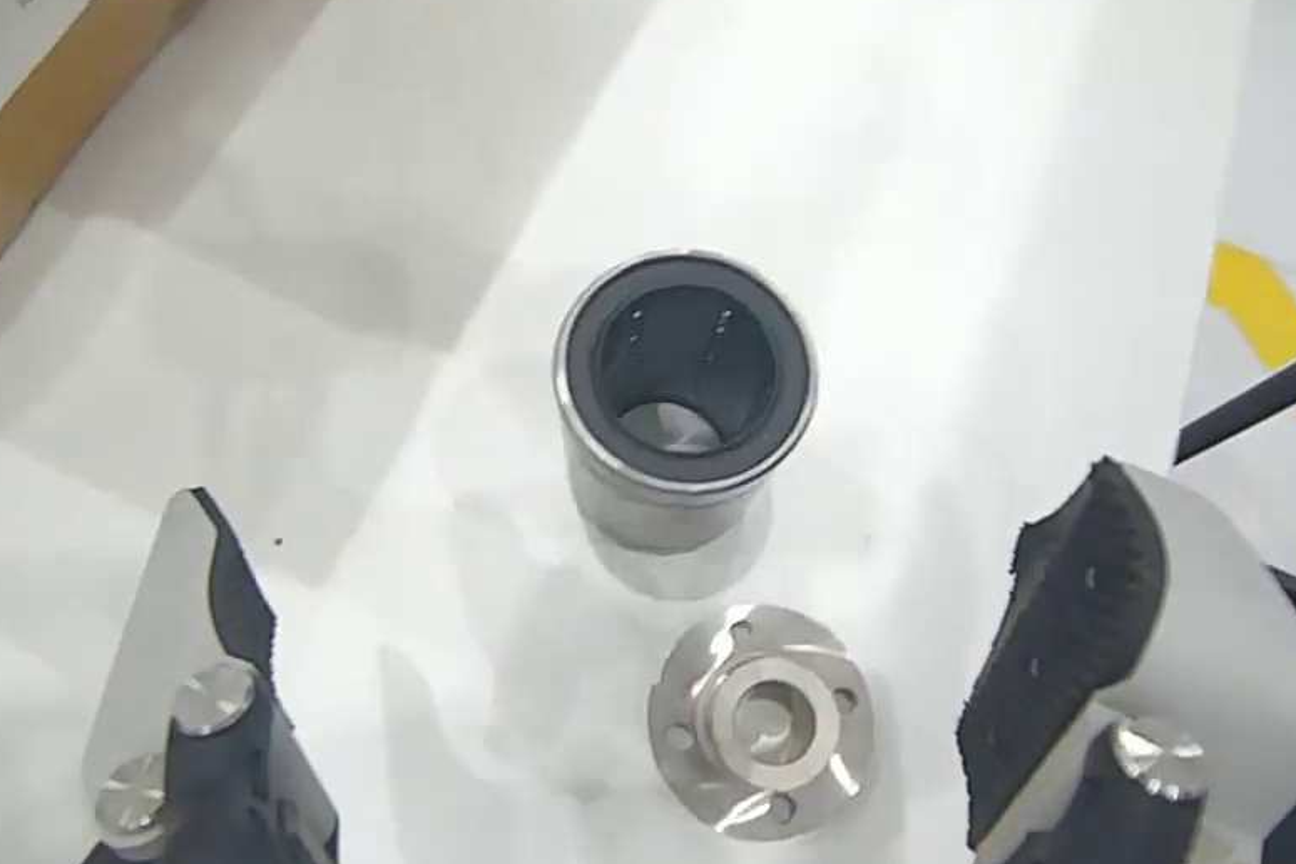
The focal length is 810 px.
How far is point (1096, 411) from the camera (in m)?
0.230
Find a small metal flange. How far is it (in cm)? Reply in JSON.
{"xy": [756, 707], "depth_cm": 19.1}
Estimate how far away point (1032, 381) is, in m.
0.232
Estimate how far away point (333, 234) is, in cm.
24.2
